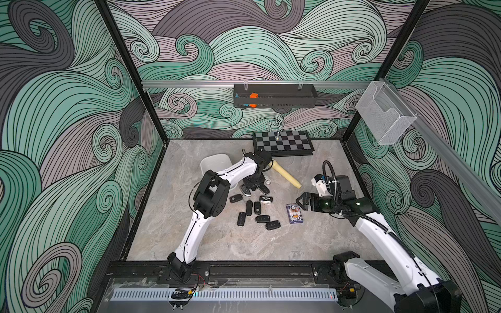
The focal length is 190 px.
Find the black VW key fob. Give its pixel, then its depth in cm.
(238, 197), 95.9 cm
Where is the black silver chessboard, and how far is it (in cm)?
(271, 143), 116.4 cm
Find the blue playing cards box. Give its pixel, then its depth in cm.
(293, 210), 90.3 cm
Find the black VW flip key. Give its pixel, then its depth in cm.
(258, 206), 92.5 cm
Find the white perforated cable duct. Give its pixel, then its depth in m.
(266, 294), 0.707 m
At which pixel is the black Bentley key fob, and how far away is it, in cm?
(263, 198), 95.2 cm
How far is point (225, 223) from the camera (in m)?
0.884
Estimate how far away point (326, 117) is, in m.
1.160
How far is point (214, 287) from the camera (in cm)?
72.5
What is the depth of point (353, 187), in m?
1.008
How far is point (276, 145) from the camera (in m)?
1.150
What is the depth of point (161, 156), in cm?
120.8
